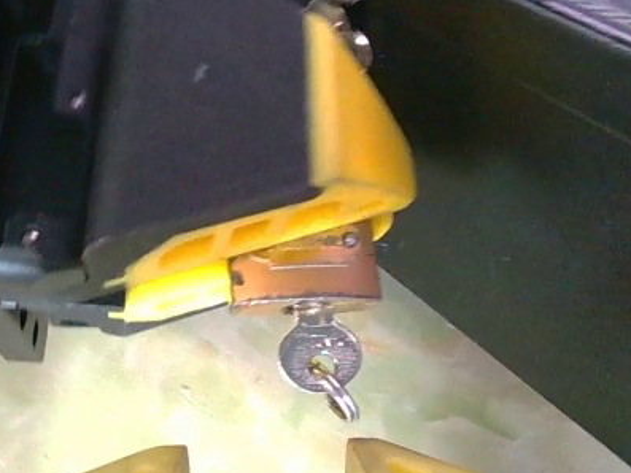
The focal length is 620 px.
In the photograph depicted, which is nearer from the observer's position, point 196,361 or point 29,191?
point 29,191

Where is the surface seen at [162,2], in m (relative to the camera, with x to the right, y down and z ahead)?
(-0.026, -0.040, 0.103)

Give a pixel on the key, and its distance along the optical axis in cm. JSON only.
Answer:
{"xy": [317, 359], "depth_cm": 12.6}

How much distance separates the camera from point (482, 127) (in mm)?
137

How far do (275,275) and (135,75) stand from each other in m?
0.045

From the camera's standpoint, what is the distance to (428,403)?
0.691ft

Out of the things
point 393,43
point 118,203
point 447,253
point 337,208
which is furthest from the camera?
point 447,253

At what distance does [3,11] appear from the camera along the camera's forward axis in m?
0.093

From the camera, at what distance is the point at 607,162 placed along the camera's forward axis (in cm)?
12.1

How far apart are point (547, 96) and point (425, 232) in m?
0.055

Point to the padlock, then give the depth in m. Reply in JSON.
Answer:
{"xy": [302, 276], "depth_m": 0.119}

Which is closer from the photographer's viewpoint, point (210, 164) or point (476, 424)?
point (210, 164)

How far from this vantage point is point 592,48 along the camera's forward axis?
0.365 feet

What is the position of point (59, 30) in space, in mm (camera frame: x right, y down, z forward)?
(-44, -36, 102)

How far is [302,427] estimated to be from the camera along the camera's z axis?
20.8 centimetres

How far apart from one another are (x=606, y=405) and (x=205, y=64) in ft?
0.399

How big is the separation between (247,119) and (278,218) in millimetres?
18

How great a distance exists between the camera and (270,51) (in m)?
0.105

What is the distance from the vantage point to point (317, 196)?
10.1 cm
